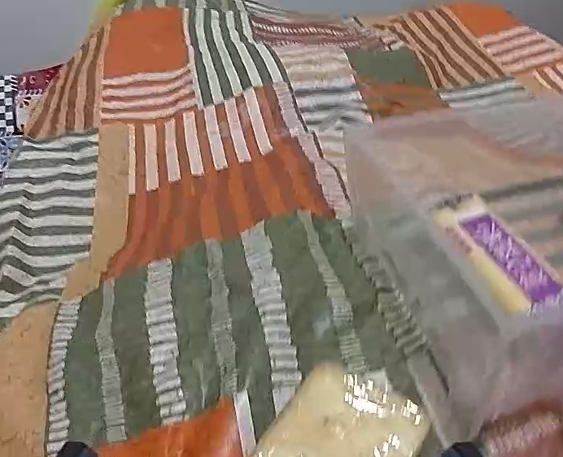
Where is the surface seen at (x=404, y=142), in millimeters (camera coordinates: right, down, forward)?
(72, -52, 285)

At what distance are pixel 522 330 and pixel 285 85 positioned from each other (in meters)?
0.454

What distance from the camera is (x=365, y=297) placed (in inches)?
10.79

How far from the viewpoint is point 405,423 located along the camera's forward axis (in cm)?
18.4

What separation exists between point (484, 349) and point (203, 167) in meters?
0.372

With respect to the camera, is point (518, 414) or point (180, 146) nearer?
point (518, 414)

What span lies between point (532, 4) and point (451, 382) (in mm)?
2024

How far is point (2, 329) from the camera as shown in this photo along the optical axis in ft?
0.987

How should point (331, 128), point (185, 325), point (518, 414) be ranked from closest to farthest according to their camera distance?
point (518, 414)
point (185, 325)
point (331, 128)

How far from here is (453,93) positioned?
23.62 inches

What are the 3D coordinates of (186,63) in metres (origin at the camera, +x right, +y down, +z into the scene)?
(-0.120, -0.218, 0.620)

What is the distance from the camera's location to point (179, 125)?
21.40 inches

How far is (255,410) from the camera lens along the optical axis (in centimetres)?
21.8

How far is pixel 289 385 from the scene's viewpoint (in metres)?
0.231

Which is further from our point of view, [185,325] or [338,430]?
[185,325]

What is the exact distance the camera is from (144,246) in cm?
35.7

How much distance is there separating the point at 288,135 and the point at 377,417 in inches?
14.44

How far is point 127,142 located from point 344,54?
284 mm

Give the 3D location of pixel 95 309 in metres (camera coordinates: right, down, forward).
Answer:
(-0.119, 0.049, 0.300)

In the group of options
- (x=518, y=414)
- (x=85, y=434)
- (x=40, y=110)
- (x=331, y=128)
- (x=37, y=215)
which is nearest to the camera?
(x=518, y=414)

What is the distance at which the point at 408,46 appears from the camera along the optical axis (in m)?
0.670

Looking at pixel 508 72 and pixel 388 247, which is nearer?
pixel 388 247

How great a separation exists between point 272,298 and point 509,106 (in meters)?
0.194
